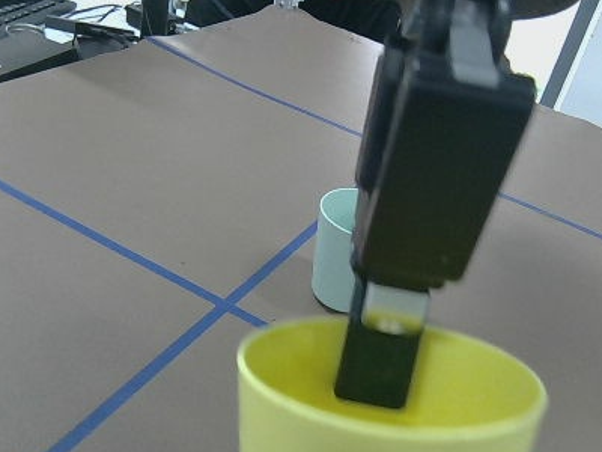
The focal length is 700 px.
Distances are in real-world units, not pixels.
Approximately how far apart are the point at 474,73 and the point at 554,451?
1.383ft

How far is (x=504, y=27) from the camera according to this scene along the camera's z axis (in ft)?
0.569

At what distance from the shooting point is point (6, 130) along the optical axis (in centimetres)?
70.6

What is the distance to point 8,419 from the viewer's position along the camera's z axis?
42.3 cm

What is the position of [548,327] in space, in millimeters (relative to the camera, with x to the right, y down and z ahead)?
(224, 92, 626)

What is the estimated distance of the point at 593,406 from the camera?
0.550 meters

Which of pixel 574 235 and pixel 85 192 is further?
pixel 574 235

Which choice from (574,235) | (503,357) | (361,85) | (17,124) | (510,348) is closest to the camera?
(503,357)

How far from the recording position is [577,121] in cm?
113.2

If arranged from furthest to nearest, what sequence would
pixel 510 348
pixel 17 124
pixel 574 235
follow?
pixel 574 235 → pixel 17 124 → pixel 510 348

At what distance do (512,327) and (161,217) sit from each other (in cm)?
32.9

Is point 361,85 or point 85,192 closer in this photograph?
point 85,192

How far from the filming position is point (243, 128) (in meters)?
0.832

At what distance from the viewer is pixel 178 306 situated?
540 millimetres

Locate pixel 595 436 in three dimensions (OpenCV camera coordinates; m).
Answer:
(0.222, 0.159, 0.520)

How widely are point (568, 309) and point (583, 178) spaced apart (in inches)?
13.38

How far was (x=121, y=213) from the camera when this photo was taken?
2.068ft

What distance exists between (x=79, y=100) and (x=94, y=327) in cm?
37.7

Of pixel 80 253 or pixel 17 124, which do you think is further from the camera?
pixel 17 124

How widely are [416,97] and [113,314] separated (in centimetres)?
41.0

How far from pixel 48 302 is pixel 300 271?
208 millimetres

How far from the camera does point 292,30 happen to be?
3.885 feet

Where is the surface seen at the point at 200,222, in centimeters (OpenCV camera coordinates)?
(-9.2, -0.3, 64.4)
